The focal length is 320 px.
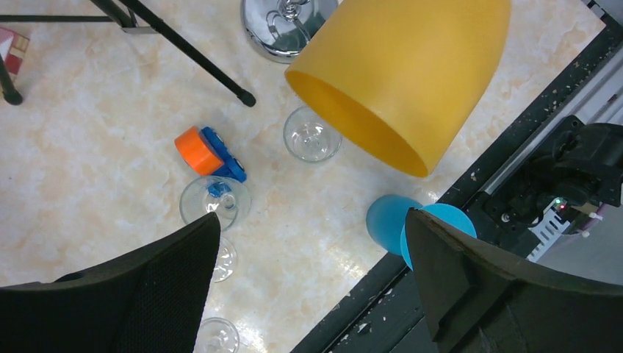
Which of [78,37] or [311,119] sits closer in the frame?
[311,119]

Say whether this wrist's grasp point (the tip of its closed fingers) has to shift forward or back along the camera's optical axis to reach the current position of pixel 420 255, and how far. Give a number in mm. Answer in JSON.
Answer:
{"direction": "back", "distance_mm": 21}

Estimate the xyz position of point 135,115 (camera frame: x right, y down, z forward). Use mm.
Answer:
(-270, -92, 469)

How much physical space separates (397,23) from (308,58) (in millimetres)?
35

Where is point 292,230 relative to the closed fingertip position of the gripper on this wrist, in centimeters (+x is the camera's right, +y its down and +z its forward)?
(-3.6, 6.0, 32.1)

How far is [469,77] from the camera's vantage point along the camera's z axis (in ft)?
0.395

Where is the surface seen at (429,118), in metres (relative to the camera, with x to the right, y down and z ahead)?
(0.041, -0.021, 0.116)

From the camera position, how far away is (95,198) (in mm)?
464

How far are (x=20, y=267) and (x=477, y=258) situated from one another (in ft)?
2.013

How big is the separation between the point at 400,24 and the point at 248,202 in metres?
0.345

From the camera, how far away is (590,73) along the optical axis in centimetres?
49.2

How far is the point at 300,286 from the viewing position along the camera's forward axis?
1.535 feet

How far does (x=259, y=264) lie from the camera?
0.468m

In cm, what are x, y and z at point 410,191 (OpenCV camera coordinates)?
(14.0, 2.2, 47.6)

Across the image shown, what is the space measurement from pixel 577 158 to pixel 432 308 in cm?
35.0

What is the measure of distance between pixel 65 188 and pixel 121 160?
92 mm

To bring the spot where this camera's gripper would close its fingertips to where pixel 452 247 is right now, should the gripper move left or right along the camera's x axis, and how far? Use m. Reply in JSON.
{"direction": "right", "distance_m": 0.043}

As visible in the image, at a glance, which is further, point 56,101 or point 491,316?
point 56,101

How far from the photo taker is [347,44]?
11.5 cm

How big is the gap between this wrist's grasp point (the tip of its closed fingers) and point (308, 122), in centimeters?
23.2

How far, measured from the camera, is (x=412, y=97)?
11.1cm

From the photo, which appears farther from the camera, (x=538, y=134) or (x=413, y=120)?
(x=538, y=134)

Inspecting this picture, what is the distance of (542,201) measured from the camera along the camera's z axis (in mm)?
462

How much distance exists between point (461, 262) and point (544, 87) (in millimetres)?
525

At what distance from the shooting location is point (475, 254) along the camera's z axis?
91mm

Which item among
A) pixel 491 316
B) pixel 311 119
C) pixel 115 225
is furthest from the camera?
pixel 115 225

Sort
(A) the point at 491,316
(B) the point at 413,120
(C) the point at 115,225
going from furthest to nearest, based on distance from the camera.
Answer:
1. (C) the point at 115,225
2. (B) the point at 413,120
3. (A) the point at 491,316
